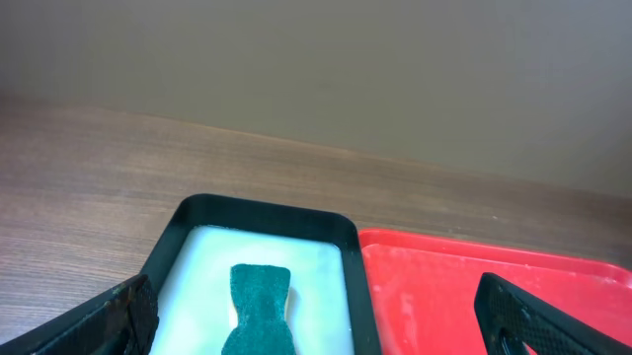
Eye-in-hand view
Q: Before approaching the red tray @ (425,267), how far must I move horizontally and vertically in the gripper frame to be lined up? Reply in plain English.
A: In the gripper frame, pointing the fingers straight at the red tray @ (425,267) calls for a shift of 5.0 in to the right and 7.2 in down.
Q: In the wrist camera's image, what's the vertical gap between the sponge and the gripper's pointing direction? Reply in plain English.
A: Looking through the wrist camera, the vertical separation between the gripper's forward line and the sponge is 5.2 in down.
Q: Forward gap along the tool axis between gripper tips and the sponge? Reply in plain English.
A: Along where the gripper points, the separation between its tips and the sponge is 3.4 in.
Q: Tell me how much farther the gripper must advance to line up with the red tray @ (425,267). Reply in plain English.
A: Measured along the approach axis, the fingertips are short of the red tray by 8.5 in.
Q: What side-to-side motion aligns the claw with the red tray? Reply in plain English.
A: The arm's lateral step to align the jaws with the red tray is 5.0 in to the right.
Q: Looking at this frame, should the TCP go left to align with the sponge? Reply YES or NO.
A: YES.
